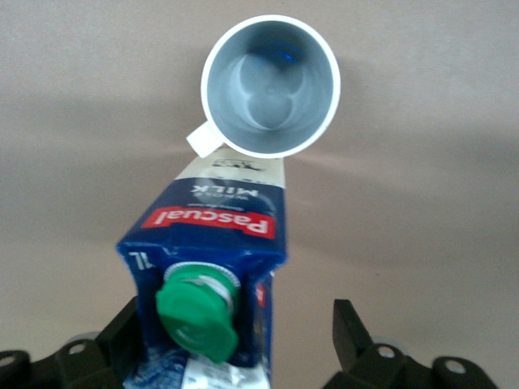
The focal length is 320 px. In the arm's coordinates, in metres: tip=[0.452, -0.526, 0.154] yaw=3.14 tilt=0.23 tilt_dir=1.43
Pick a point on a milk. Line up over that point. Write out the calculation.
Milk: at (212, 244)
Where the gripper would land: (256, 210)
Offset right in the picture ≈ -0.005 m
Offset up in the picture ≈ 0.060 m (measured in the arm's xy plane; from this camera angle, the point appears below the landing spot)
Picture right, in the arm's axes = (cos(yaw), sin(yaw)) = (cos(3.14), sin(3.14)) = (-1.000, 0.002)
Picture up, in the arm's axes = (-sin(yaw), cos(yaw)) = (-0.002, -1.000)
Move = offset right × picture right + offset up × picture up = -0.005 × (-1.000, 0.002) + 0.060 × (-0.002, -1.000) = (0.005, -0.060) m
New position = tip + move = (0.452, -0.526) + (0.005, -0.060) = (0.457, -0.586) m
Length of the move = √(0.005² + (-0.060)²) = 0.060 m
Already lined up (within 0.02 m)? 0.060 ≥ 0.02, so no
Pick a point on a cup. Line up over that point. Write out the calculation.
Cup: at (269, 85)
Where the gripper would land: (256, 210)
Offset right in the picture ≈ 0.015 m
Offset up in the picture ≈ 0.118 m
Picture right, in the arm's axes = (cos(yaw), sin(yaw)) = (cos(3.14), sin(3.14)) = (-1.000, 0.002)
Picture up, in the arm's axes = (-sin(yaw), cos(yaw)) = (-0.002, -1.000)
Move = offset right × picture right + offset up × picture up = 0.015 × (-1.000, 0.002) + 0.118 × (-0.002, -1.000) = (-0.015, -0.118) m
New position = tip + move = (0.452, -0.526) + (-0.015, -0.118) = (0.437, -0.644) m
Length of the move = √((-0.015)² + (-0.118)²) = 0.119 m
Already lined up (within 0.02 m)? 0.119 ≥ 0.02, so no
